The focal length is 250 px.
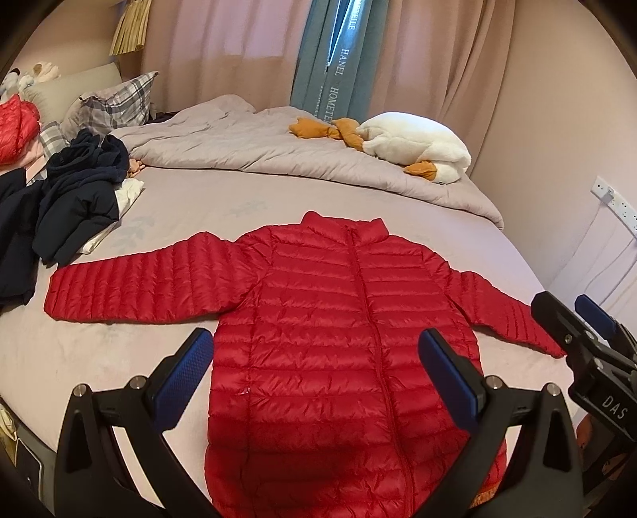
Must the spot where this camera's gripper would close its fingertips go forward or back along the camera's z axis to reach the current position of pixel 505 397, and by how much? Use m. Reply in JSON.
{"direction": "back", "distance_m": 0.078}

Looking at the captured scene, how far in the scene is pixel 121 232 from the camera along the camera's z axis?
41.9cm

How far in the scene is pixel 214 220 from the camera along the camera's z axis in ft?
1.663

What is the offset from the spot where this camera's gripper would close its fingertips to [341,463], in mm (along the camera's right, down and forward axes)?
(24, 175, 59)

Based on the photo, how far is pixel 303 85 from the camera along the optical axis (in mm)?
1114

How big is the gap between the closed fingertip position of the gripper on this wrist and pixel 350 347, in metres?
0.199

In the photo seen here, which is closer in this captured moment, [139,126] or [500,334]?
[500,334]

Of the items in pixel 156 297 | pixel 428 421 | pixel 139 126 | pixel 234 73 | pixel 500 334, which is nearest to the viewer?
pixel 428 421

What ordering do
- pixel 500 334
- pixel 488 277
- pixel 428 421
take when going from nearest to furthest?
pixel 428 421 → pixel 500 334 → pixel 488 277

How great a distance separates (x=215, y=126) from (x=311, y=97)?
2.006 feet

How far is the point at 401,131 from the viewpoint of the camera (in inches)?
30.97

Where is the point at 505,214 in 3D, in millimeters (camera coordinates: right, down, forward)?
(1118, -282, 1133)

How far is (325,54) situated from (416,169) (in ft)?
2.887

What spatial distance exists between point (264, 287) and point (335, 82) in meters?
1.309

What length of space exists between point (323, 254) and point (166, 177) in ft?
1.887

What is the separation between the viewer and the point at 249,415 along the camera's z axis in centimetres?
22.8

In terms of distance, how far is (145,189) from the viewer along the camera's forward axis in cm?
55.9

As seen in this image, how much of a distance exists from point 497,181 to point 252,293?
1.584 metres

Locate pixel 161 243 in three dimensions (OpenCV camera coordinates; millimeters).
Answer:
(-320, -37, 425)

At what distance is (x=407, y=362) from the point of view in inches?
11.92

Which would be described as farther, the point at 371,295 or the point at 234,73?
the point at 234,73

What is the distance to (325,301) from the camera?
14.52 inches

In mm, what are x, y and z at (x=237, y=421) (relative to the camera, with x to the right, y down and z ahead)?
(-91, 179, 220)

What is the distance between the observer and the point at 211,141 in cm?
73.1

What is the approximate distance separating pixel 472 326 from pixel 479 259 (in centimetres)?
28.0

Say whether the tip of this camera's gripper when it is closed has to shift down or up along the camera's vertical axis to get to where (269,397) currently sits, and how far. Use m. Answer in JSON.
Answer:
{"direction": "down", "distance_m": 0.123}
